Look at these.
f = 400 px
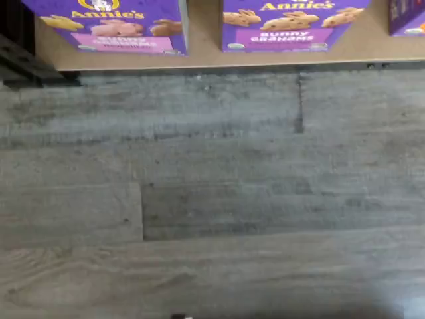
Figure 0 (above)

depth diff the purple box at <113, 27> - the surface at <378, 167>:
-6.9in
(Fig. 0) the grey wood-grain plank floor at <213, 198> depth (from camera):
22.7in
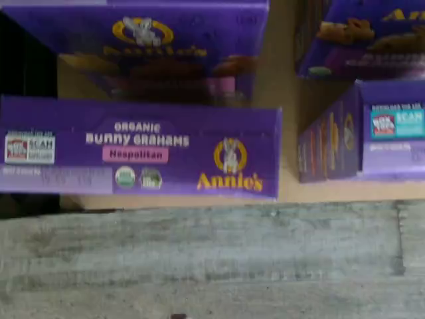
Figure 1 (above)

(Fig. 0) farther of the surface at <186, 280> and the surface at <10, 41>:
The surface at <186, 280>
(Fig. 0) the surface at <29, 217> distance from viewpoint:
22.6in
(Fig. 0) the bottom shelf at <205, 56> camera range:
20.4in
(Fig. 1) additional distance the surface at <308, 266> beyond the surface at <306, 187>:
2.4in
